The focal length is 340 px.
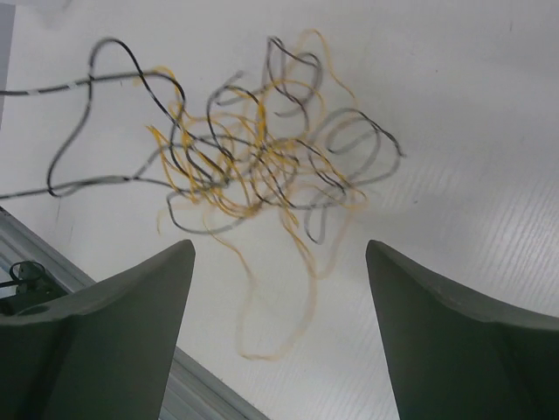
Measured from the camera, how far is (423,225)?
0.28 meters

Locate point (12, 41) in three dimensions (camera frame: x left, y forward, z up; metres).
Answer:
(0.448, 0.564, 0.275)

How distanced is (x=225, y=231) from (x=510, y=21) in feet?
1.02

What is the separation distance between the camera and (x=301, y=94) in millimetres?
336

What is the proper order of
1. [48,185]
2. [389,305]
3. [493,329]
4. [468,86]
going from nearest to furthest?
[493,329] < [389,305] < [468,86] < [48,185]

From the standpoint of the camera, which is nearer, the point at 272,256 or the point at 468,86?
the point at 468,86

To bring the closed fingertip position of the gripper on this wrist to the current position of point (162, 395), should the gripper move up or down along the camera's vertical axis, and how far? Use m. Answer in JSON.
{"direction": "down", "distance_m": 0.046}

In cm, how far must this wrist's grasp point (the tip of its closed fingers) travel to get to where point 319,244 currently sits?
18.0

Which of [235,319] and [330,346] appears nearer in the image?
[330,346]

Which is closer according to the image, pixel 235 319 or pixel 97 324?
pixel 97 324

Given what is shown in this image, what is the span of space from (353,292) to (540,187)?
0.17 meters

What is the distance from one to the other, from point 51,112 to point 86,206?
0.16 m

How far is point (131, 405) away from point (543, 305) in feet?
0.91

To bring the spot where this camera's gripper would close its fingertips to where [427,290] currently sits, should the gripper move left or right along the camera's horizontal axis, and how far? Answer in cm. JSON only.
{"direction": "right", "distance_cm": 4.0}

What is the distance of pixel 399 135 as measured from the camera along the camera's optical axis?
29.6 cm

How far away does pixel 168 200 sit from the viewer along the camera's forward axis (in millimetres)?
411

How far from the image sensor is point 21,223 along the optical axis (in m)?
0.57

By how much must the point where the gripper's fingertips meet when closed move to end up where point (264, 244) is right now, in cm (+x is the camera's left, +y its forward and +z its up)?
(1.7, 20.1, -1.9)

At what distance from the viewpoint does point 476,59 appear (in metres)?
0.27

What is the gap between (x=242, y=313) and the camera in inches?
14.35

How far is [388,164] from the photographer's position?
300 millimetres

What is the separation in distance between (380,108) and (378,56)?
46mm

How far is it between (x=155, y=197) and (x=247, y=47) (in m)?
0.21

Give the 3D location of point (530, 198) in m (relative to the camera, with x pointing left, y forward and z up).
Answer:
(-0.185, 0.252, 0.007)

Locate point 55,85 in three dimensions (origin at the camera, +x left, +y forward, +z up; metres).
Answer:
(0.342, 0.510, 0.185)

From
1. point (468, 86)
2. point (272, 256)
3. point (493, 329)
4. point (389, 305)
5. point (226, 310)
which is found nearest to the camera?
point (493, 329)

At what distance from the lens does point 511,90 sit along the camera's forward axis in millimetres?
262
